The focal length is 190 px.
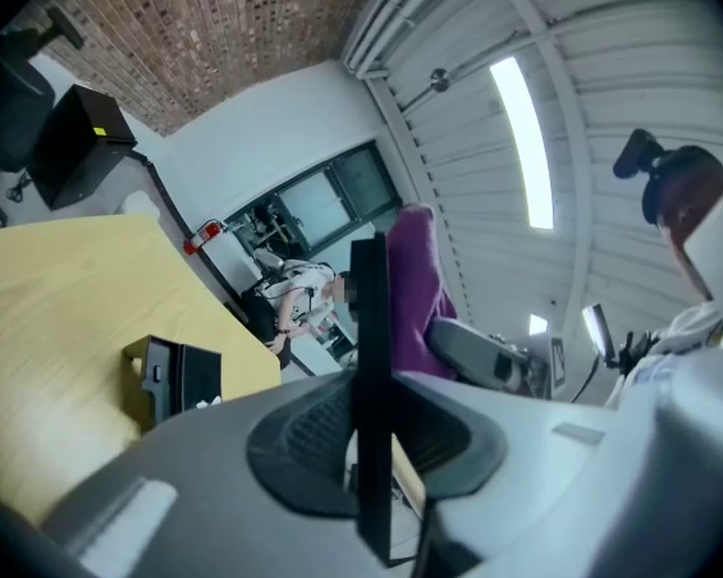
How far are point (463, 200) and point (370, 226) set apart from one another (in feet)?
4.155

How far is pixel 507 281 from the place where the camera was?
208.6cm

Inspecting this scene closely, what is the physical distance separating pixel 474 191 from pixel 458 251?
3.345 ft

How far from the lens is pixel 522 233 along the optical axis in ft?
5.062

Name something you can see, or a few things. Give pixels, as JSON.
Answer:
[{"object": "thin black telephone", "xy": [371, 344]}, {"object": "table", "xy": [45, 293]}]

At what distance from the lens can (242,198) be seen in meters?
1.658

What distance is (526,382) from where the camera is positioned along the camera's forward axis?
0.415ft

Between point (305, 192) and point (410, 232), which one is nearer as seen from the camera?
point (410, 232)

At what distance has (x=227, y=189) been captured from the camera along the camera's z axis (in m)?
1.564

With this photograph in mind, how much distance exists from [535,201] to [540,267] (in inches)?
37.24

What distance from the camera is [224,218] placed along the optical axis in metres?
1.734

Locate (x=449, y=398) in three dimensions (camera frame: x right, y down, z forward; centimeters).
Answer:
(3.4, 4.4, 6.7)

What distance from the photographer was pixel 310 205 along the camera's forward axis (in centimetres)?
222.2

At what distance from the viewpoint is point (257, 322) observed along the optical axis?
1.204m

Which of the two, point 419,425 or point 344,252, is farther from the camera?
point 344,252

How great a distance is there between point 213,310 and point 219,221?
65.53 inches

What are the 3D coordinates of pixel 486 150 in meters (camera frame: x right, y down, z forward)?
(1.159, -1.280, 1.340)

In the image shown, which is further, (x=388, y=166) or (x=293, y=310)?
(x=388, y=166)
